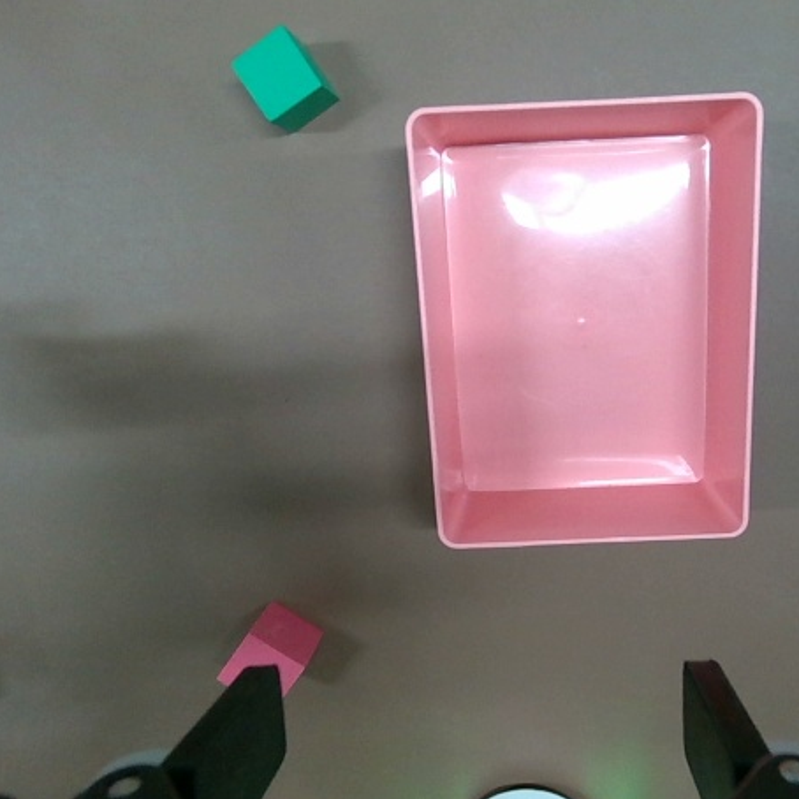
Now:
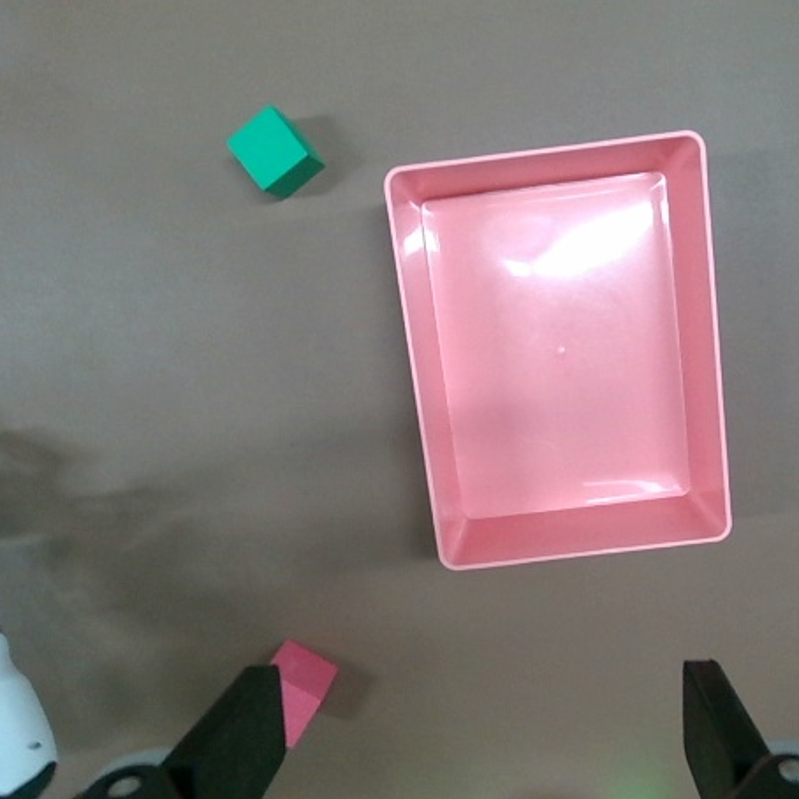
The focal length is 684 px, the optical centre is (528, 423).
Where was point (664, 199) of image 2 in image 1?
[706, 166]
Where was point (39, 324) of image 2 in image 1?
[19, 251]
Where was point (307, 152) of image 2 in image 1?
[320, 82]
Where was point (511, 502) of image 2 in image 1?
[515, 477]
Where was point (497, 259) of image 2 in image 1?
[519, 217]
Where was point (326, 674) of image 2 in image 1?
[311, 639]
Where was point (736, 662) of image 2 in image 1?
[734, 659]
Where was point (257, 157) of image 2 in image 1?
[265, 84]
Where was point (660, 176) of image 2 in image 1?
[704, 141]
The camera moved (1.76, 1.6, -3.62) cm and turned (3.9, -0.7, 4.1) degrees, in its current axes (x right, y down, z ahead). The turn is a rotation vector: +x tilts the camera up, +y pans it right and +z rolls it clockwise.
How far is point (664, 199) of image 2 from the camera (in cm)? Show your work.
Match in image 1: (706, 166)
Lens distortion: small
Without the rotation = (706, 166) rotated by (-3.9, 0.7, -4.1) degrees = (694, 205)
Disparity in x = 694 - 664 = 30 px
Pixels from centre = 694 - 528 = 166 px
Depth = (focal length × move right - pixels from centre × move ahead) / disparity = (684 × 1.76 - 166 × (-3.62)) / 30 = (1203.84 - (-600.92)) / 30 = 1804.76 / 30 = 60.2 cm
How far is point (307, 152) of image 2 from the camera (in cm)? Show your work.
Match in image 1: (320, 82)
Lens distortion: small
Without the rotation = (320, 82) rotated by (-3.9, 0.7, -4.1) degrees = (314, 154)
Disparity in x = 314 - 307 = 7 px, too small to triangulate
Depth by eye ≈ 55.1 cm
